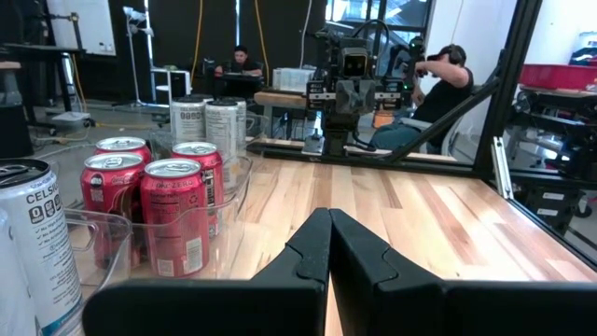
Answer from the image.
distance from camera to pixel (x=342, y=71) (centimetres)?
roughly 52.1 cm
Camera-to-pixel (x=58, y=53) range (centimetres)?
roughly 329.1 cm
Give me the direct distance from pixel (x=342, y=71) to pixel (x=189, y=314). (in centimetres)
roughly 52.7 cm
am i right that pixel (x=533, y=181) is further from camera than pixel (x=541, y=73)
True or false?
false
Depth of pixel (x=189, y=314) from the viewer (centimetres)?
roughly 3.6 cm
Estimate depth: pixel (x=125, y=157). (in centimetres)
roughly 31.9 cm
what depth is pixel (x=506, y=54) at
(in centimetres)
roughly 59.8 cm
